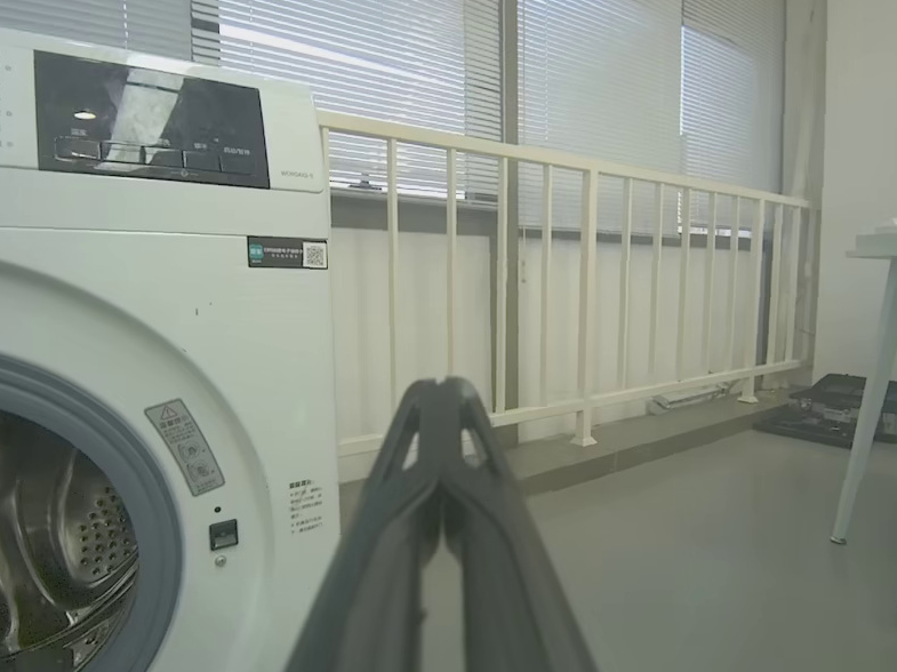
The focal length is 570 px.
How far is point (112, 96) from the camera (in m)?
0.39
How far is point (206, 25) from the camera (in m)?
1.30
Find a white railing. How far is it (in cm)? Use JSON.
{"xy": [773, 230], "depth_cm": 231.6}
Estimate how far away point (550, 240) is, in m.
1.66
